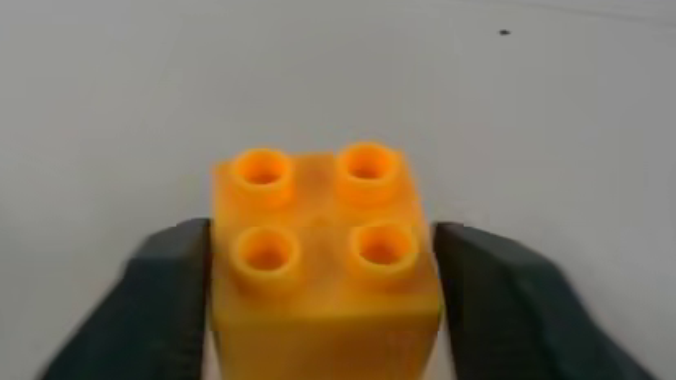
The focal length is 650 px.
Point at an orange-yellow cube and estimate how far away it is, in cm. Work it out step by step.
Position in the image: (325, 289)
Edges: (211, 296), (436, 281)
Size in pixels = √((436 - 211)² + (296 - 281)²) = 225 px
Actual size ≈ 3.1 cm
Distance from the camera = focal length · actual size / size in pixels = 650 · 3.1 / 225 = 9.0 cm
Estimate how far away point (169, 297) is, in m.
0.076
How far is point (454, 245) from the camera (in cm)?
9.5
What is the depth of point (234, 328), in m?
0.089
